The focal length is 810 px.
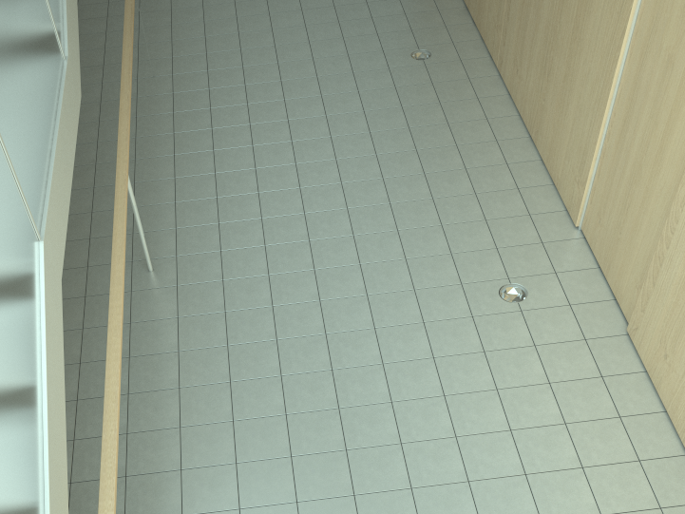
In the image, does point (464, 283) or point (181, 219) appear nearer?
point (464, 283)

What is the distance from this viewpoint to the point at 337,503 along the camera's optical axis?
4299 millimetres

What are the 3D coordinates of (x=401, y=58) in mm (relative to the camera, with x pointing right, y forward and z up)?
(516, 8045, 1714)

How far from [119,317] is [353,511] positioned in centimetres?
163

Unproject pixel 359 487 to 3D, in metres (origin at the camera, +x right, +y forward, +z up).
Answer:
(0.10, 4.38, -1.26)

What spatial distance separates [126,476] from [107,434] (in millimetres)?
950

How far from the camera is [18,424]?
8.95 ft

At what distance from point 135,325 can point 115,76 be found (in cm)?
336

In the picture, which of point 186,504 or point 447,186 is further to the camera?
point 447,186

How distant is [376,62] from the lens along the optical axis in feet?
26.3

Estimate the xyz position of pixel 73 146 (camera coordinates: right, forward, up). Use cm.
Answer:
(-139, 440, 55)

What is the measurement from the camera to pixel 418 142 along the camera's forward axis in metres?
7.00

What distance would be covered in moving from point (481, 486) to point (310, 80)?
4543mm

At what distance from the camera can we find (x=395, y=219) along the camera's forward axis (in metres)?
6.24

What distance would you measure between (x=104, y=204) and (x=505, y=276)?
3.11 meters

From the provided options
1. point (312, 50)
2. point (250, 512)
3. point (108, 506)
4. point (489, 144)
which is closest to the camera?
point (108, 506)

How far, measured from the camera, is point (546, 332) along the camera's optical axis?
5300 mm

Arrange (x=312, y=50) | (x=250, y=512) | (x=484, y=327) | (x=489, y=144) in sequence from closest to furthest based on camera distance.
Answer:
(x=250, y=512) → (x=484, y=327) → (x=489, y=144) → (x=312, y=50)

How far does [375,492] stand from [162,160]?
145 inches

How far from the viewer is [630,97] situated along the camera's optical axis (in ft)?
17.3

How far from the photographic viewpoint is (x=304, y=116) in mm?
7366

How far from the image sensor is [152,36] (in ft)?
28.1

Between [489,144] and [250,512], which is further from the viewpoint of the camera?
[489,144]
